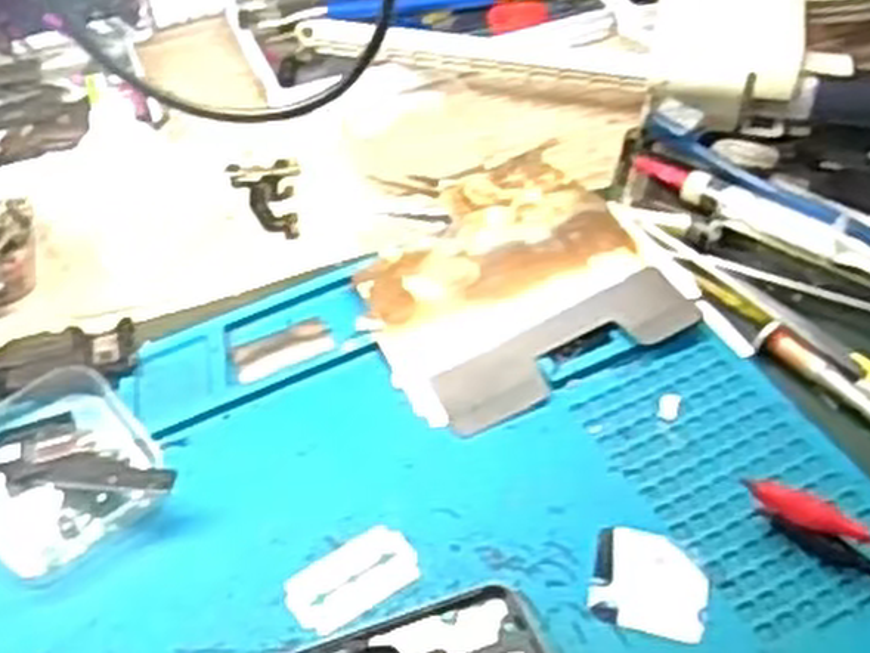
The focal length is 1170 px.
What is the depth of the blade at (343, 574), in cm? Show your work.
Opposite edges: (292, 615), (409, 541)
Physical size ≈ 4.5 cm
Apparent size = √((409 − 292)² + (615 − 541)²) = 138 px
Depth = focal length × physical size ÷ apparent size = 1170 × 4.5 ÷ 138 = 38.2 cm
